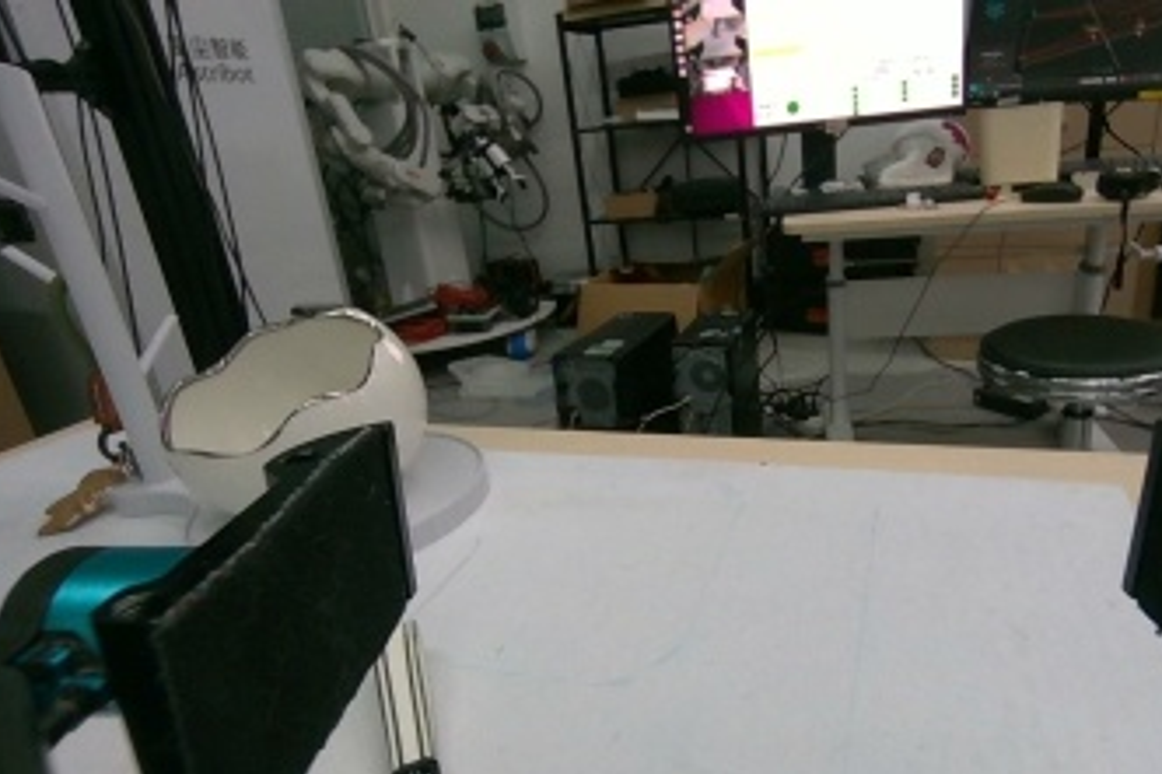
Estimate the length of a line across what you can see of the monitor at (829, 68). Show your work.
True span ≈ 59.0 cm
Opposite edges: (677, 68), (960, 68)
Span in pixels = 960 - 677 = 283 px
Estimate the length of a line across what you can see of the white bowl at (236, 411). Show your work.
True span ≈ 13.1 cm
Opposite edges: (167, 443), (416, 373)
Span in pixels = √((416 - 167)² + (443 - 373)²) = 259 px
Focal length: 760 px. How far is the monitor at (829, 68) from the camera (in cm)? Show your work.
Distance from the camera = focal length × true span / span in pixels = 760 × 59.0 / 283 = 158.4 cm
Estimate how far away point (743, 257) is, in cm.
289.6
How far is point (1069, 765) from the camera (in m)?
0.243
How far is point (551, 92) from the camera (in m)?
3.207
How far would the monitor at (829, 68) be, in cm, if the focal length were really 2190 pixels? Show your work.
Distance from the camera = focal length × true span / span in pixels = 2190 × 59.0 / 283 = 456.6 cm
